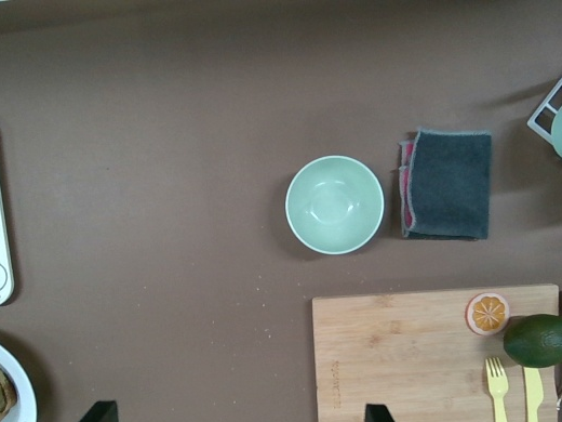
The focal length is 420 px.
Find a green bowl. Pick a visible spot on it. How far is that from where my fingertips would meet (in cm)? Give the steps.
Where the fingertips would meet: at (245, 414), depth ≈ 16.4 cm
Green bowl: at (333, 205), depth ≈ 55.3 cm
Ahead = object depth − fingertip depth = 55.3 − 16.4 = 38.9 cm
Right of the fingertips ≈ 9.1 cm
Down from the fingertips ≈ -13.4 cm
Distance = √(ahead² + right² + down²) = √(38.9² + 9.1² + (-13.4)²) = 42.1 cm
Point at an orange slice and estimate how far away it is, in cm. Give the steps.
Location: (487, 308)
Edges: (466, 313), (509, 313)
Apparent size = 509 − 466 = 43 px
Physical size ≈ 5.7 cm
Distance from the camera = focal length × physical size ÷ apparent size = 420 × 5.7 ÷ 43 = 55.7 cm
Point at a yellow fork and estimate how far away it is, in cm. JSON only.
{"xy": [497, 378], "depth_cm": 55.9}
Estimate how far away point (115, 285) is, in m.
0.587
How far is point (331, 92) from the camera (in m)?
0.552
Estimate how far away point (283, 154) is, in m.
0.562
